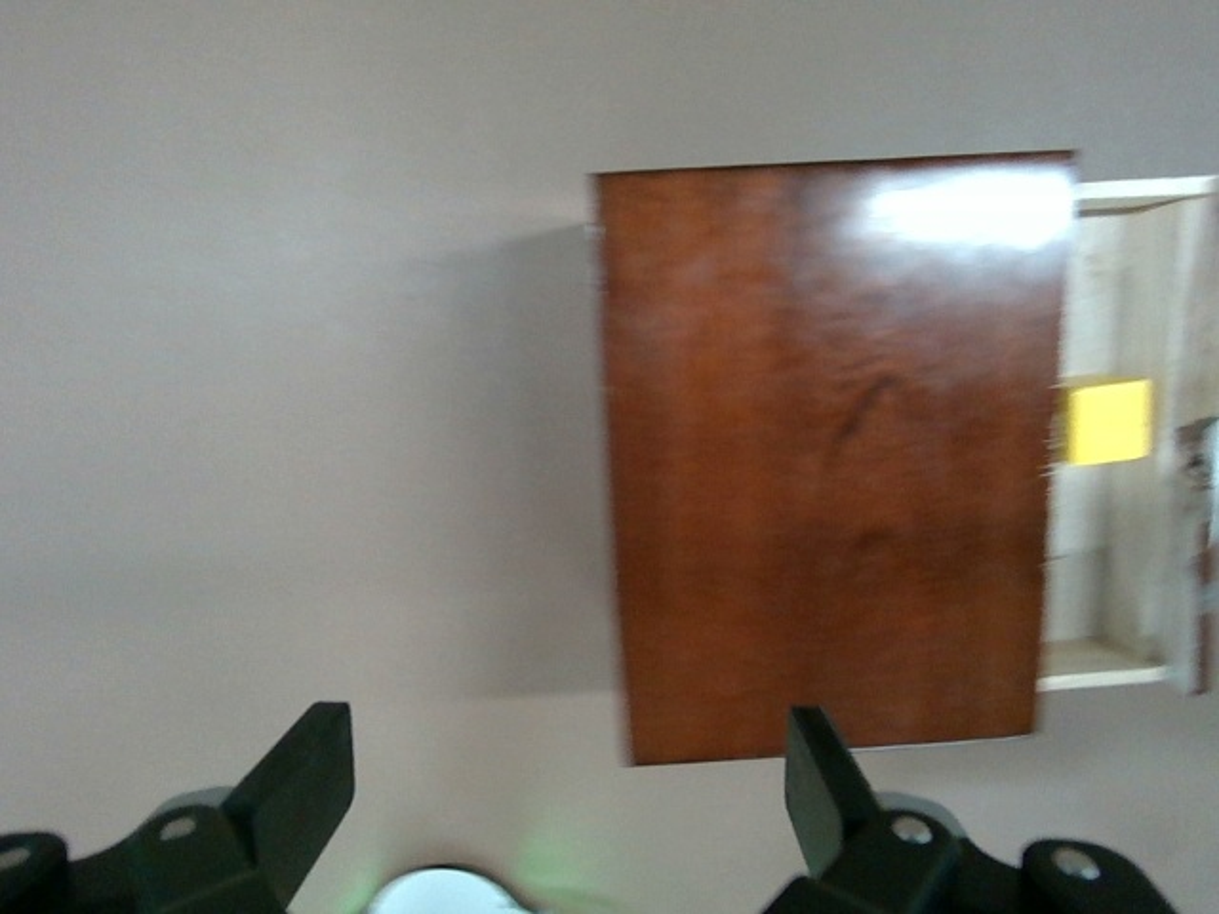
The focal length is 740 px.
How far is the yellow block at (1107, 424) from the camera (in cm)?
45.8
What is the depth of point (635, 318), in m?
0.40
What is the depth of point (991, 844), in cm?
70.7
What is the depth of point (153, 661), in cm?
65.2
